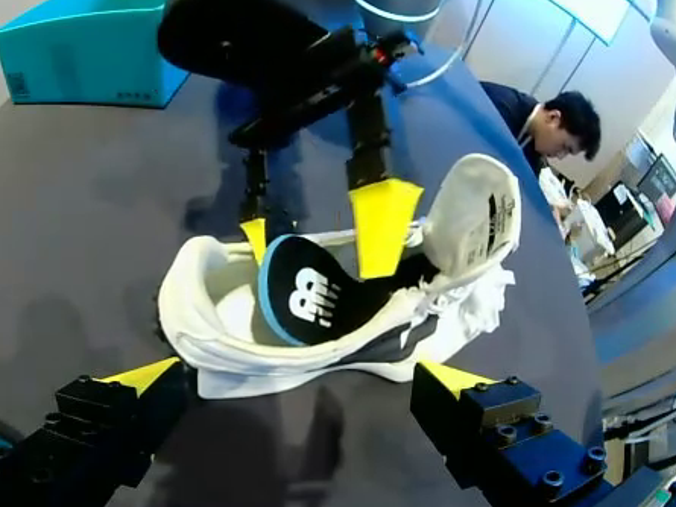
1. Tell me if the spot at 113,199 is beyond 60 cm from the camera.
no
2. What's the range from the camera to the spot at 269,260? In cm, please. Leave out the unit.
16.0
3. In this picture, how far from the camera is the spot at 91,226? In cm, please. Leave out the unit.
23.1
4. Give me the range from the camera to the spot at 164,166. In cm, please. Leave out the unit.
29.1
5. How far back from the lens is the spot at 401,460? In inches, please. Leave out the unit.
8.4
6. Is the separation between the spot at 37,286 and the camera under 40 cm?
yes
